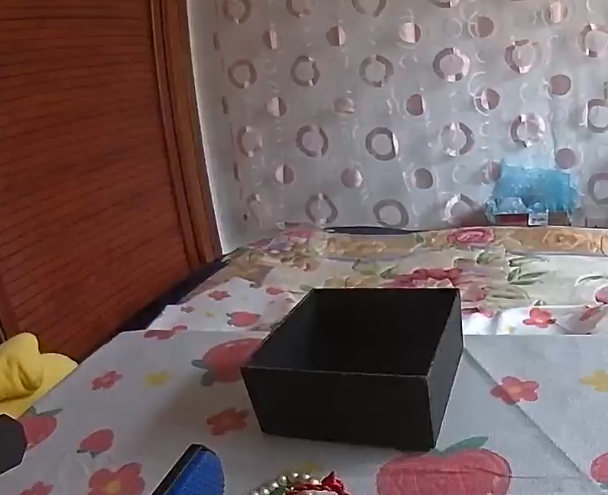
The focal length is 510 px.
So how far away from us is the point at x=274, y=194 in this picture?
Roughly 2.45 m
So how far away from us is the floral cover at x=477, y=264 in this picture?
Roughly 1.28 m
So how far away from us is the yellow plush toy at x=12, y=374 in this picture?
Roughly 0.64 m
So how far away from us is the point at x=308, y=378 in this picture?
Roughly 0.31 m
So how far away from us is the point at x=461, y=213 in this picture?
Roughly 2.16 m
